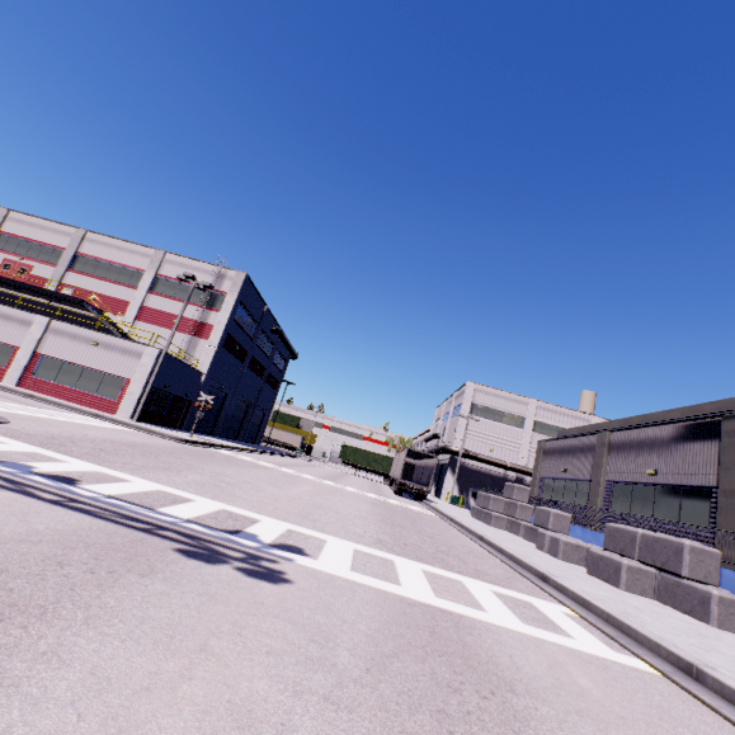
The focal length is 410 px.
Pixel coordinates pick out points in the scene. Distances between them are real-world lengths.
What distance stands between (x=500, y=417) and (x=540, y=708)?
1953 inches

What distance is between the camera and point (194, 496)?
8.88 m

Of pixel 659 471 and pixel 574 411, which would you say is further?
pixel 574 411

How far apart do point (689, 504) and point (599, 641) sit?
1171 cm

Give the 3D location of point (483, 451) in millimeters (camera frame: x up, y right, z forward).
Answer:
(-10259, 14193, 49757)

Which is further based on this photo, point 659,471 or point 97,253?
point 97,253

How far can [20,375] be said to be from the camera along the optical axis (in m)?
27.1

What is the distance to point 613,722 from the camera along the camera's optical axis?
12.7 ft

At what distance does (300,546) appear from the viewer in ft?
23.6

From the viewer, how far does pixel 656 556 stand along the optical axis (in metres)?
12.1

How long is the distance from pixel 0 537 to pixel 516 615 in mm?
7043

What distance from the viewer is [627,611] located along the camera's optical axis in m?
8.59

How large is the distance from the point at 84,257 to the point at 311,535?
136ft

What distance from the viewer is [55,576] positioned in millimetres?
3605

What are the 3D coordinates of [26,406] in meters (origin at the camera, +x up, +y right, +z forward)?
(-1.71, -14.83, 18.00)

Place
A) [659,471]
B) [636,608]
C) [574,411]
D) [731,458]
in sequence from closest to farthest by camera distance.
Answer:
1. [636,608]
2. [731,458]
3. [659,471]
4. [574,411]

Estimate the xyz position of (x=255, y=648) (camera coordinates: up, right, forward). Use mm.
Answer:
(-2278, -903, 3377)

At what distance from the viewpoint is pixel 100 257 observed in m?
38.1

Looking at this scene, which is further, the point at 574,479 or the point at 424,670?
the point at 574,479

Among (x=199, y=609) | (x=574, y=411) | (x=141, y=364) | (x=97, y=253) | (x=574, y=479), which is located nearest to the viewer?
(x=199, y=609)

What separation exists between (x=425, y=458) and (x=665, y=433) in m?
25.8

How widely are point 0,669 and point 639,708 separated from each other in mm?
5684

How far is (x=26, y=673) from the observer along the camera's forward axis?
7.83 feet
